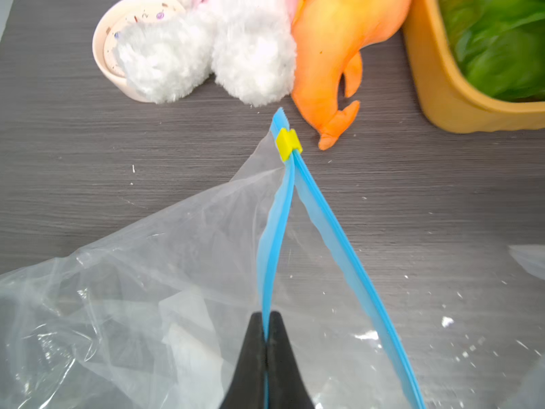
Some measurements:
Q: Along the viewing direction, how far away is the spot at pixel [236, 113]? Answer in a sentence.
A: It's 277 mm away.
Q: Find the depth of the spot at pixel [334, 195]. Tell me briefly.
A: 256 mm or so.
Q: please estimate depth for the spot at pixel [221, 380]
Tell me briefly.
A: About 219 mm from the camera.
